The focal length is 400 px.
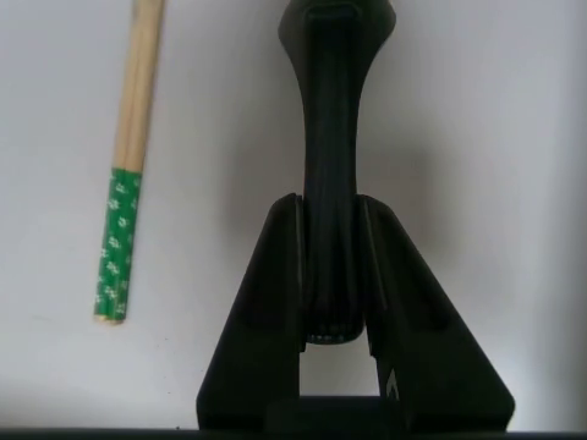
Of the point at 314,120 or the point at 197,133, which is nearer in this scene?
the point at 314,120

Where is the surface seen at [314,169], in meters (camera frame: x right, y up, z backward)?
(0.008, 0.018, -0.139)

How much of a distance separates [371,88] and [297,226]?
107 mm

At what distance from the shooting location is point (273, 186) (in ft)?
0.666

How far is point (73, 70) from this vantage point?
210mm

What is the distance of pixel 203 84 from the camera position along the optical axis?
0.204 metres

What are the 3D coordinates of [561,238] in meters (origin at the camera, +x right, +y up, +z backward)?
(0.131, -0.009, -0.189)

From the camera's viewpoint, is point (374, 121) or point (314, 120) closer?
point (314, 120)

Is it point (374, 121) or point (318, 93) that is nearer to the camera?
point (318, 93)

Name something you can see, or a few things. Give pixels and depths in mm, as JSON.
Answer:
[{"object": "black utensil", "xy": [332, 84], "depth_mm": 146}, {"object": "chopsticks", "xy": [126, 183], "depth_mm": 203}]

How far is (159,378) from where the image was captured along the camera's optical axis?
0.208m

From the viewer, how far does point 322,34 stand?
14.5 centimetres

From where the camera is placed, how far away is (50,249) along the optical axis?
0.715ft

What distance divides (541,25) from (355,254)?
0.153 metres

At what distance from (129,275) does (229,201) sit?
6.5 cm

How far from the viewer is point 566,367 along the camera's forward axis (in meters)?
0.181

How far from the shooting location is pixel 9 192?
0.216 meters

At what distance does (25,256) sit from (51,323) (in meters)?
0.040
